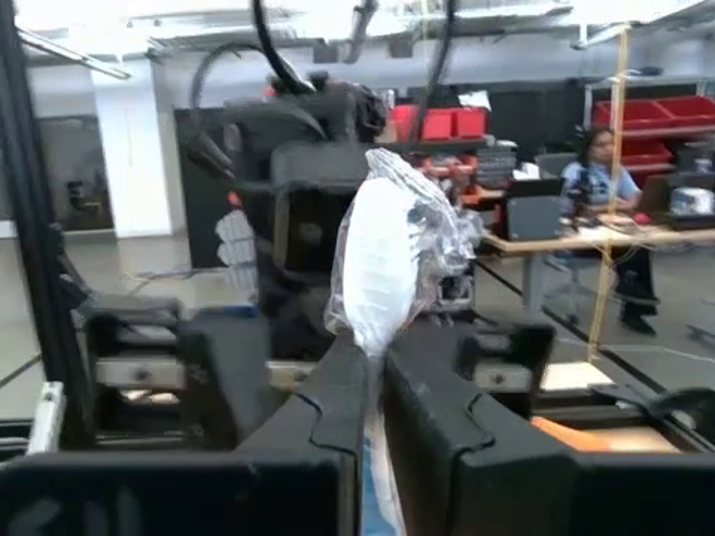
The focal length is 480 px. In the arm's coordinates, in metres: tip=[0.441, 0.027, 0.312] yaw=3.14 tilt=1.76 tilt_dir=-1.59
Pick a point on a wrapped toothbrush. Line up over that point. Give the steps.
Wrapped toothbrush: at (386, 253)
Spot straight below the gripper: (367, 352)
Error right in the image ≈ 0.006 m
Error up in the image ≈ 0.002 m
Image right, in the arm's axes = (cos(yaw), sin(yaw)) = (cos(3.14), sin(3.14)) = (-1.000, 0.002)
Image up, in the arm's axes = (-sin(yaw), cos(yaw)) = (-0.002, -1.000)
Move = error right · image right + error up · image up = 0.006 · (-1.000, 0.002) + 0.002 · (-0.002, -1.000) = (-0.006, -0.002) m
New position = tip + move = (0.441, 0.027) + (-0.006, -0.002) = (0.435, 0.025) m
Length of the move = √((-0.006)² + (-0.002)²) = 0.006 m
Lined up already (within 0.02 m)? 0.006 < 0.02, so yes
